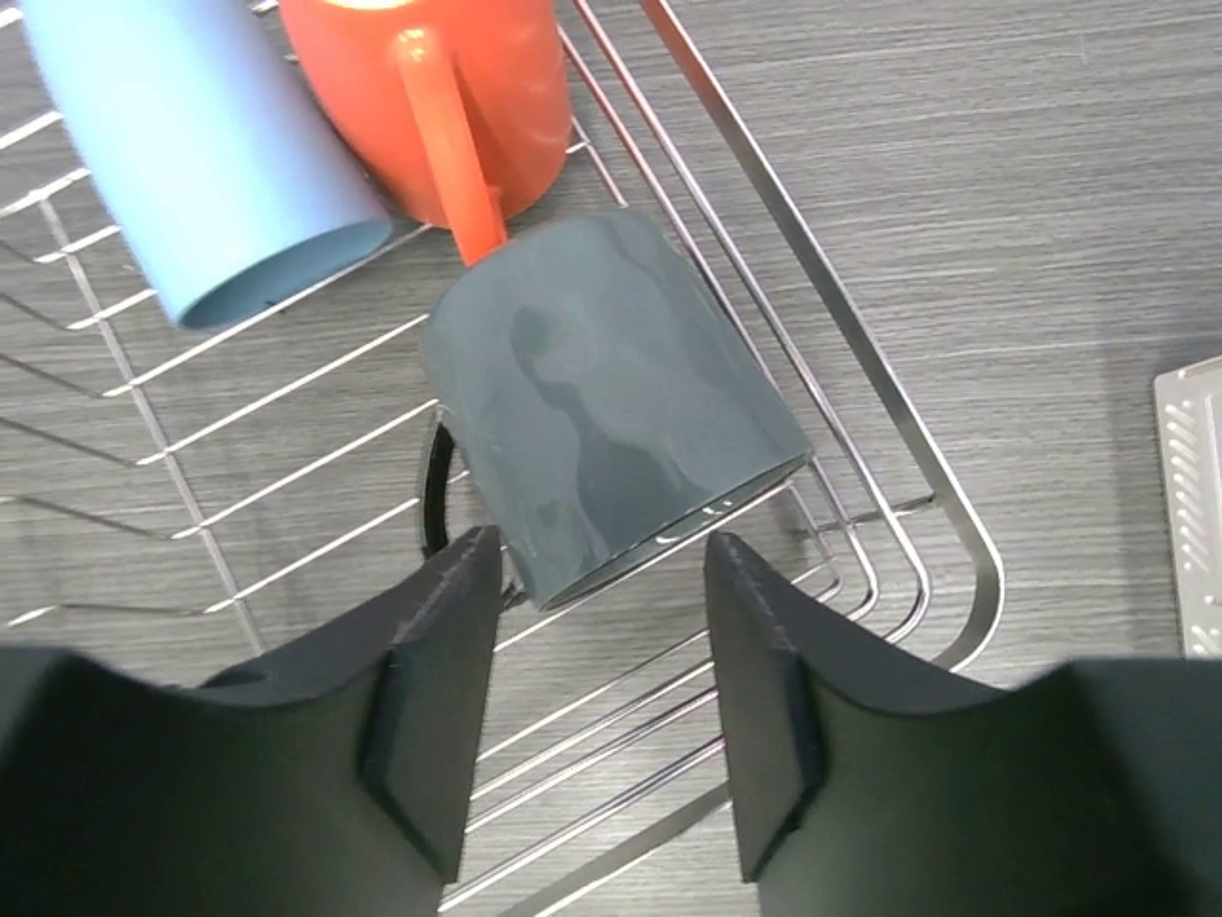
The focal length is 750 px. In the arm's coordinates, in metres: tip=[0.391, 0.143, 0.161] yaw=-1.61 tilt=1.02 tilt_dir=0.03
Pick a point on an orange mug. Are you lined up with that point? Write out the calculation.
Orange mug: at (443, 90)
Spot straight below the gripper: (613, 550)
Gap right in the picture ~ -0.045 m
Gap up in the picture ~ 0.117 m
Picture right, in the arm's axes = (cos(yaw), sin(yaw)) = (cos(-1.61), sin(-1.61)) = (-0.039, -0.999)
Picture up, in the arm's axes = (-sin(yaw), cos(yaw)) = (0.999, -0.039)
Move = gap right * picture right + gap up * picture up = -0.045 * (-0.039, -0.999) + 0.117 * (0.999, -0.039) = (0.119, 0.040) m
Target = tip + move = (0.391, 0.143) + (0.119, 0.040) = (0.510, 0.183) m
Length of the move = sqrt(0.119**2 + 0.040**2) = 0.126 m
Lined up (within 0.02 m)? 0.126 >= 0.02, so no
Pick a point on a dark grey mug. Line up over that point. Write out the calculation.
Dark grey mug: at (613, 415)
Spot straight below the gripper: (613, 550)
Gap right in the picture ~ 0.000 m
Gap up in the picture ~ 0.032 m
Picture right, in the arm's axes = (cos(yaw), sin(yaw)) = (cos(-1.61), sin(-1.61)) = (-0.039, -0.999)
Picture up, in the arm's axes = (-sin(yaw), cos(yaw)) = (0.999, -0.039)
Move = gap right * picture right + gap up * picture up = 0.000 * (-0.039, -0.999) + 0.032 * (0.999, -0.039) = (0.032, -0.001) m
Target = tip + move = (0.391, 0.143) + (0.032, -0.001) = (0.423, 0.142) m
Length of the move = sqrt(0.032**2 + (-0.001)**2) = 0.032 m
Lined up already (within 0.02 m)? 0.032 >= 0.02, so no
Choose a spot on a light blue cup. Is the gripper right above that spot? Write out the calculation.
Light blue cup: at (235, 195)
Spot straight below the gripper: (613, 550)
Gap right in the picture ~ -0.109 m
Gap up in the picture ~ 0.099 m
Picture right, in the arm's axes = (cos(yaw), sin(yaw)) = (cos(-1.61), sin(-1.61)) = (-0.039, -0.999)
Picture up, in the arm's axes = (-sin(yaw), cos(yaw)) = (0.999, -0.039)
Move = gap right * picture right + gap up * picture up = -0.109 * (-0.039, -0.999) + 0.099 * (0.999, -0.039) = (0.103, 0.105) m
Target = tip + move = (0.391, 0.143) + (0.103, 0.105) = (0.494, 0.248) m
Length of the move = sqrt(0.103**2 + 0.105**2) = 0.147 m
Lined up (within 0.02 m)? 0.147 >= 0.02, so no
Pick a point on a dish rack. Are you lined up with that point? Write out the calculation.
Dish rack: at (600, 759)
Spot straight below the gripper: (613, 550)
Gap right in the picture ~ -0.017 m
Gap up in the picture ~ -0.075 m
Picture right, in the arm's axes = (cos(yaw), sin(yaw)) = (cos(-1.61), sin(-1.61)) = (-0.039, -0.999)
Picture up, in the arm's axes = (-sin(yaw), cos(yaw)) = (0.999, -0.039)
Move = gap right * picture right + gap up * picture up = -0.017 * (-0.039, -0.999) + (-0.075) * (0.999, -0.039) = (-0.074, 0.020) m
Target = tip + move = (0.391, 0.143) + (-0.074, 0.020) = (0.317, 0.163) m
Length of the move = sqrt((-0.074)**2 + 0.020**2) = 0.077 m
Lined up (within 0.02 m)? 0.077 >= 0.02, so no
